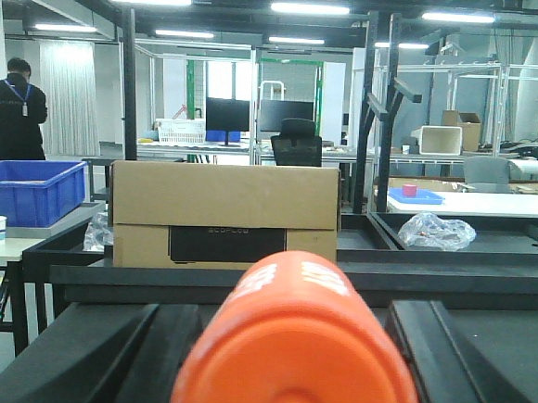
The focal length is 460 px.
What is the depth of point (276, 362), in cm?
7.8
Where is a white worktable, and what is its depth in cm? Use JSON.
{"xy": [458, 204], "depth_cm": 212.1}
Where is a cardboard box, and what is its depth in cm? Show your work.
Position in the image: (182, 215)
Edge pixels: (112, 214), (338, 218)
Apparent span = sqrt((338 - 112)^2 + (218 - 214)^2) = 226 px
True span: about 45.0 cm
Depth = focal length * true span / apparent span = 460 * 45.0 / 226 = 91.6 cm
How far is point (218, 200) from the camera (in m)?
0.92
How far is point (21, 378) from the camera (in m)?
0.67
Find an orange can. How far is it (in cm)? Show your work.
Position in the image: (293, 365)
Edge pixels: (194, 347), (395, 347)
Apparent span = 395 - 194 = 201 px
True span: about 3.6 cm
Depth = focal length * true span / apparent span = 460 * 3.6 / 201 = 8.2 cm
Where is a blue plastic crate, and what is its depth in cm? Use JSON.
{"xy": [425, 196], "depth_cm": 218.4}
